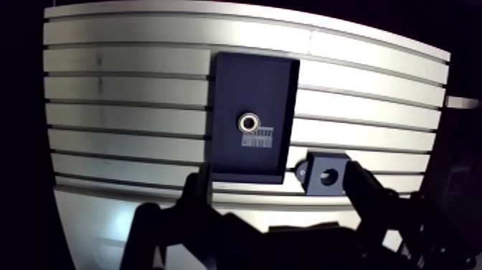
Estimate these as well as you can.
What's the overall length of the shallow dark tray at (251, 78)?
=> Around 20.7 cm long.
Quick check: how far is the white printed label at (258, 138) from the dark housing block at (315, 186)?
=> About 13.5 cm, straight-line.
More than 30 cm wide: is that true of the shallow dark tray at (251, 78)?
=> No.
